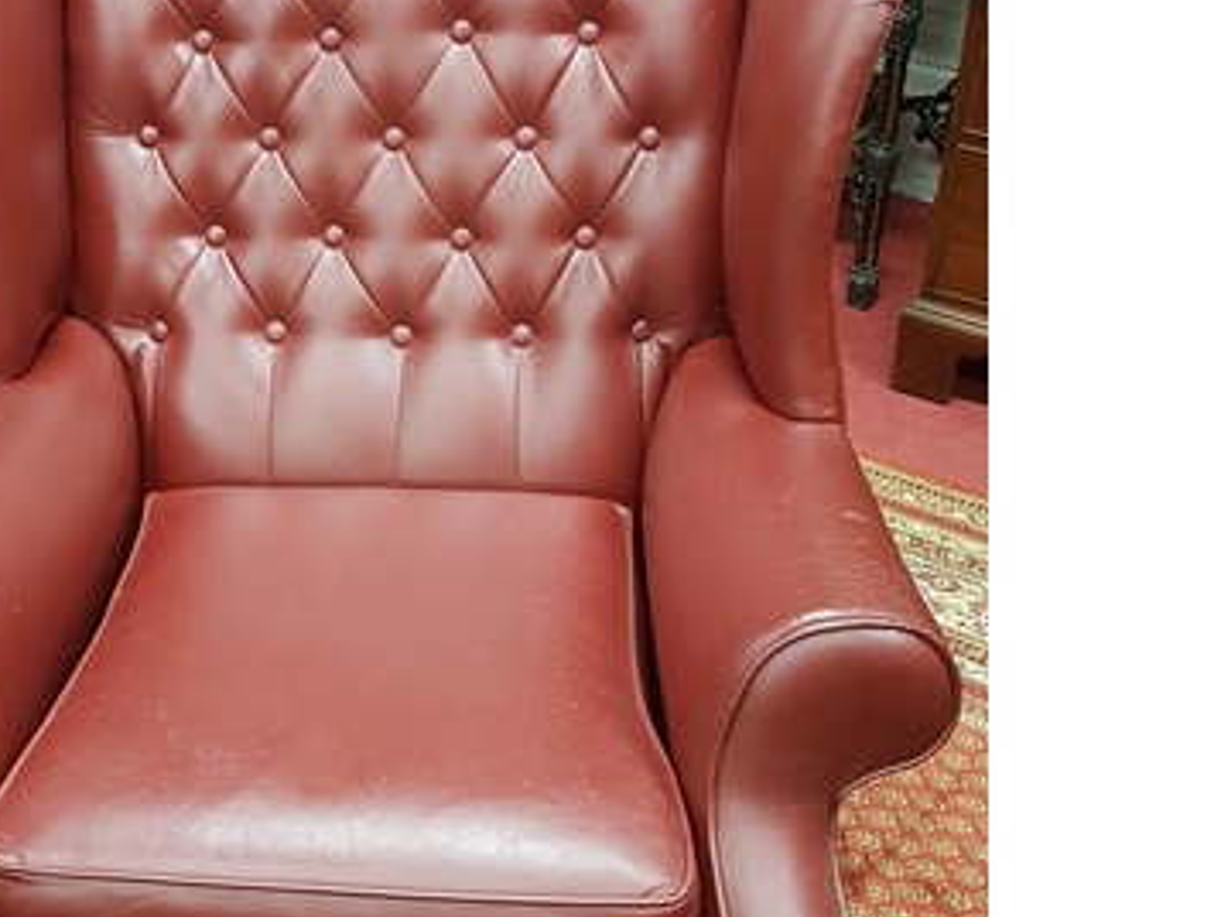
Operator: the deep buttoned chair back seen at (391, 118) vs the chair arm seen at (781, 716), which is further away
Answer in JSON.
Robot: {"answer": "deep buttoned chair back"}
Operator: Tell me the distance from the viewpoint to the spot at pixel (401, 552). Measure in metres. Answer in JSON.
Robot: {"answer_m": 2.00}
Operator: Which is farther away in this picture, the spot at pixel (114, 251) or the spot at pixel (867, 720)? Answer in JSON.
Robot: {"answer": "spot at pixel (114, 251)"}
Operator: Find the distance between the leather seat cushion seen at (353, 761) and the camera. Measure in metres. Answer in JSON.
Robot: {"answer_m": 1.78}
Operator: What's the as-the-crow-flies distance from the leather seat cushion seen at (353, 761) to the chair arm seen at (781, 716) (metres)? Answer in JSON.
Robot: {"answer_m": 0.30}
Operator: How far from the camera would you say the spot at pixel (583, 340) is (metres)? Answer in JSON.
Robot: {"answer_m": 2.11}
